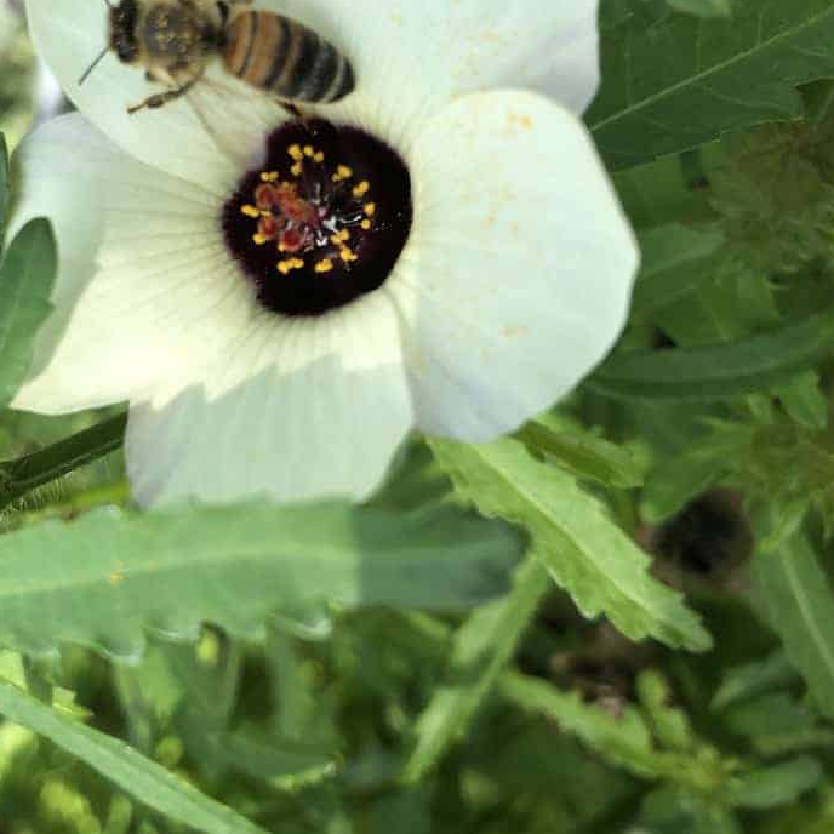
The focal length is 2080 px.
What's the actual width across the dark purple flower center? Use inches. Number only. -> 0.4
